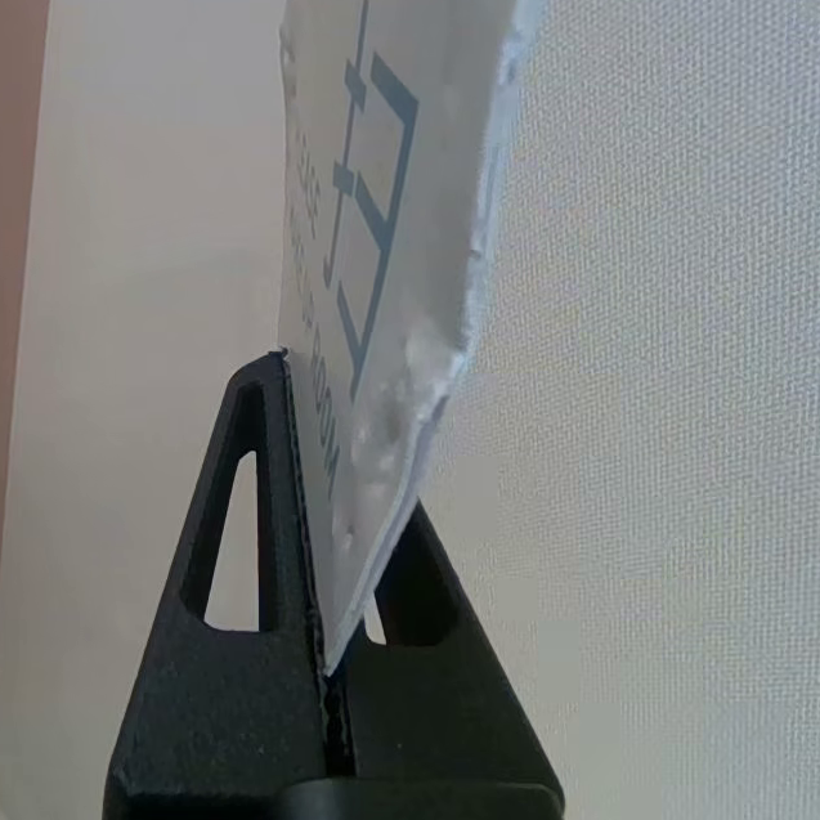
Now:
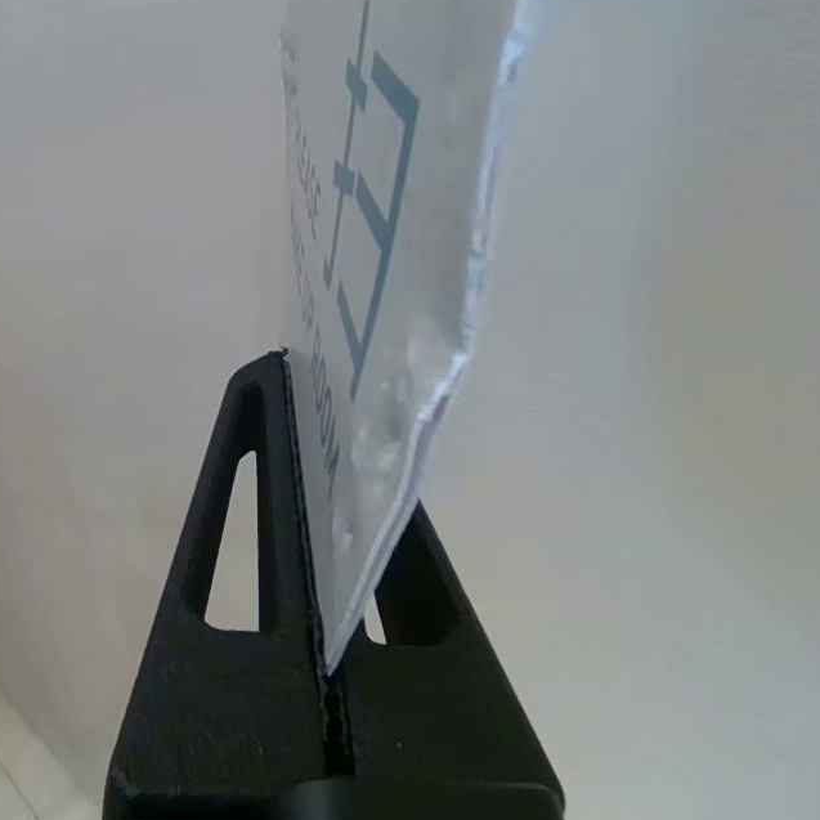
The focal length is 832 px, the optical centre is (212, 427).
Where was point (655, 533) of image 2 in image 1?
[733, 554]
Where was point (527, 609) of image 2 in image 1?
[609, 648]
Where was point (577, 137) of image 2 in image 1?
[669, 212]
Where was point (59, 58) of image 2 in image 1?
[218, 169]
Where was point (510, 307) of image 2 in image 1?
[606, 356]
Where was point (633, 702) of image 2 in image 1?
[712, 736]
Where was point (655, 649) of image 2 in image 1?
[734, 674]
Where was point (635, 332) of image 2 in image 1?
[715, 369]
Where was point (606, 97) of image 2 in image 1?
[693, 180]
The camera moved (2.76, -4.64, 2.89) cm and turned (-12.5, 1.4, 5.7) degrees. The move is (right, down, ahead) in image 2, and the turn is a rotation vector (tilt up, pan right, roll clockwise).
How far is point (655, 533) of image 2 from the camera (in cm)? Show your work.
In image 1: (733, 554)
Lens distortion: small
Without the rotation = (733, 554) rotated by (12.5, -1.4, -5.7) degrees = (705, 321)
Parallax in y = 321 - 533 = -212 px
Pixels from centre = 321 - 427 = -106 px
Depth = (focal length * move down - pixels from centre * move ahead) / parallax = (832 * (-4.64) - (-106) * 2.89) / (-212) = (-3860.48 - (-306.34)) / (-212) = -3554.14 / (-212) = 16.8 cm
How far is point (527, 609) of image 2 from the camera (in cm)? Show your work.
In image 1: (609, 648)
Lens distortion: small
Without the rotation = (609, 648) rotated by (12.5, -1.4, -5.7) degrees = (584, 423)
Parallax in y = 423 - 609 = -186 px
Pixels from centre = 423 - 427 = -4 px
Depth = (focal length * move down - pixels from centre * move ahead) / parallax = (832 * (-4.64) - (-4) * 2.89) / (-186) = (-3860.48 - (-11.56)) / (-186) = -3848.92 / (-186) = 20.7 cm
